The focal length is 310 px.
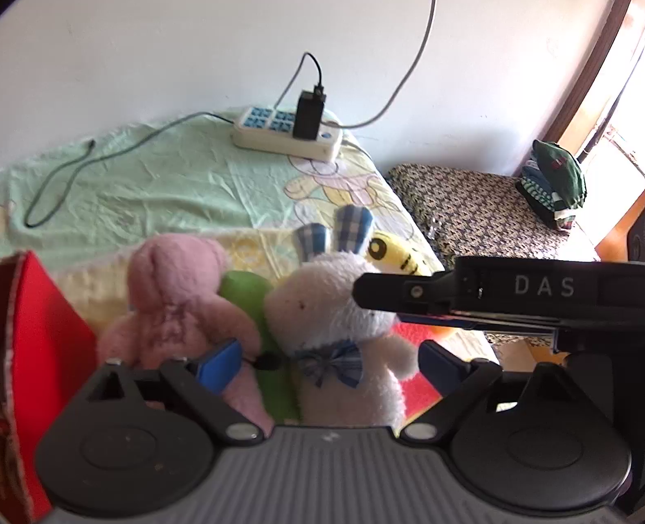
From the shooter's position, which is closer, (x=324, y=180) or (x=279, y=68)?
(x=324, y=180)

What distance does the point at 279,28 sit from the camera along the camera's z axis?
0.41 metres

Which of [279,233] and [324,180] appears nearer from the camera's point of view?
[279,233]

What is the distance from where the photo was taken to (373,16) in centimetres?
43.0

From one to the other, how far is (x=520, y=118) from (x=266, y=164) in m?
0.89

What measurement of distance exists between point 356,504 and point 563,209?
1.01 metres

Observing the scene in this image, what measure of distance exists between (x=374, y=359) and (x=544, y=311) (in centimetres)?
10.2

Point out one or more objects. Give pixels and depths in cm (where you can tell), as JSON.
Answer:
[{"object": "pale green cartoon sheet", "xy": [180, 181], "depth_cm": 36.5}, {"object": "yellow tiger plush", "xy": [399, 255], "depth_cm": 23.6}, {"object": "green toy", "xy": [250, 295], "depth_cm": 18.8}, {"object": "white rabbit plush", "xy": [324, 300], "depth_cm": 15.7}, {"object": "red box", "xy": [41, 345]}, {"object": "white power strip", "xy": [287, 134], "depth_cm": 42.2}]

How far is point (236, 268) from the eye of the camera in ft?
0.99

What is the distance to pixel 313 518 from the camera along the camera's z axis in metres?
0.04

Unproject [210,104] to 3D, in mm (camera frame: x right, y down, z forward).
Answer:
(-207, -289, 479)

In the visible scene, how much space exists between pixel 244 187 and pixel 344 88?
0.35 metres

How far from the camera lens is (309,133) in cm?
40.7

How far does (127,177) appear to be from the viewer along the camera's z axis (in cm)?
35.4

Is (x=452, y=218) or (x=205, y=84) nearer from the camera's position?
(x=205, y=84)

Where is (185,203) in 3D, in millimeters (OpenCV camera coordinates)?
(-167, -71, 341)

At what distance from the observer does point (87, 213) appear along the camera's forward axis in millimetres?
303

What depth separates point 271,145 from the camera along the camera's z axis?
0.43 m
